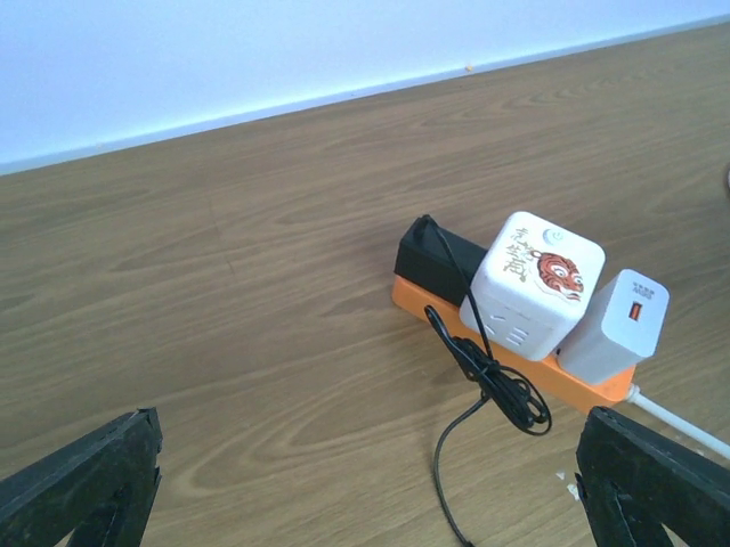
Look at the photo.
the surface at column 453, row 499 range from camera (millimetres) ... 256
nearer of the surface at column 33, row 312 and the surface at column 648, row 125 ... surface at column 33, row 312
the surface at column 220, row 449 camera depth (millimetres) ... 262
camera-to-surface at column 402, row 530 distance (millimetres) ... 245
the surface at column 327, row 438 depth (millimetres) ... 269
